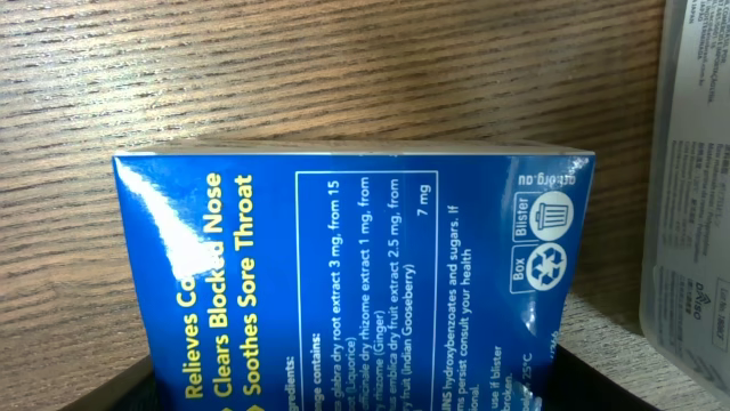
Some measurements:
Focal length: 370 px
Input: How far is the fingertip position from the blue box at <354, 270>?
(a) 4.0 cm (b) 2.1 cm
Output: a
